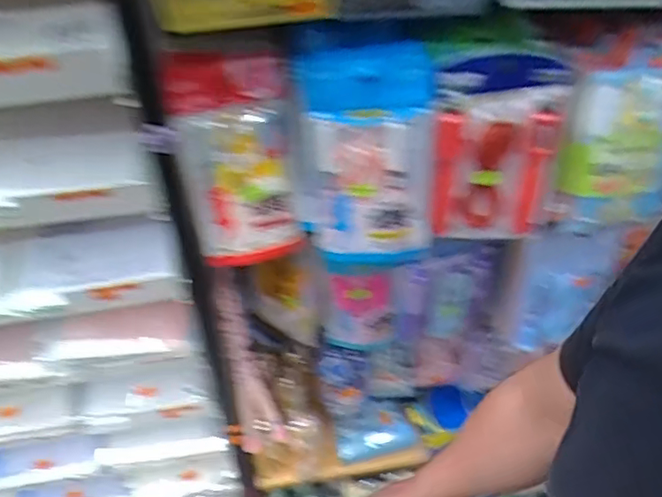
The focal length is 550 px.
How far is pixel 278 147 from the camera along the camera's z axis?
70.3cm

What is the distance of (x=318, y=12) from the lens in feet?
2.090

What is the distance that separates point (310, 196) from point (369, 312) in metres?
0.280

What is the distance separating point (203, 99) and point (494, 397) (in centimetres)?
47.3

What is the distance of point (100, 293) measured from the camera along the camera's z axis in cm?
69.1

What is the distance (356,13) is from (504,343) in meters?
0.681

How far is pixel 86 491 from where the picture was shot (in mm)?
1033

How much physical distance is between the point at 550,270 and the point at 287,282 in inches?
16.21

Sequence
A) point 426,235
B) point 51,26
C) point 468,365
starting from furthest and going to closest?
point 468,365, point 426,235, point 51,26

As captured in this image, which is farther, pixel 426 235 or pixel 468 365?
pixel 468 365

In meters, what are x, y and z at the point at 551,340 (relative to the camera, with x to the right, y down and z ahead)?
(0.360, 0.152, 0.921)

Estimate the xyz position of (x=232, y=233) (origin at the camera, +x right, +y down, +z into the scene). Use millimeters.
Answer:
(-129, -19, 708)

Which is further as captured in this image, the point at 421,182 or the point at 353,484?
the point at 353,484

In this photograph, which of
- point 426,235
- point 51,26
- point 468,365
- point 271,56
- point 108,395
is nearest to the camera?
point 51,26

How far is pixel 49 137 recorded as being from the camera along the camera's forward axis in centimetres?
60.3

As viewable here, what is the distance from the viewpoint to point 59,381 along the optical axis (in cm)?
78.8

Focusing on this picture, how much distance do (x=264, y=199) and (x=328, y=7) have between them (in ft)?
0.797

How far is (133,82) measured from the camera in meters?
0.555

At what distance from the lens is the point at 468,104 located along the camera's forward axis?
2.291 ft

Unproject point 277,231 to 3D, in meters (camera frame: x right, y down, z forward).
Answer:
(-0.071, -0.023, 0.729)

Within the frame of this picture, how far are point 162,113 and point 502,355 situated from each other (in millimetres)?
781

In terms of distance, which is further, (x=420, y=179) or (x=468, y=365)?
(x=468, y=365)

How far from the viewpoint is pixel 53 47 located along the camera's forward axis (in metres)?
0.571
